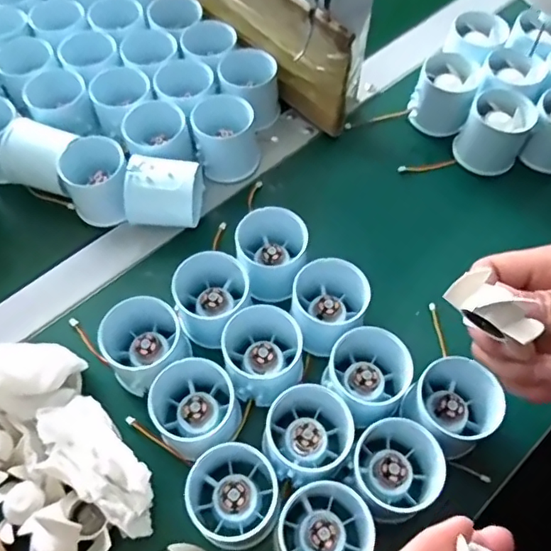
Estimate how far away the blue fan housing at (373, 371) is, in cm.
35.5
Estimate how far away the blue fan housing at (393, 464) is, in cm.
32.5
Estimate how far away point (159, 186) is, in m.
0.402
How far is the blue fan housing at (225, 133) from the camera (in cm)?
45.6
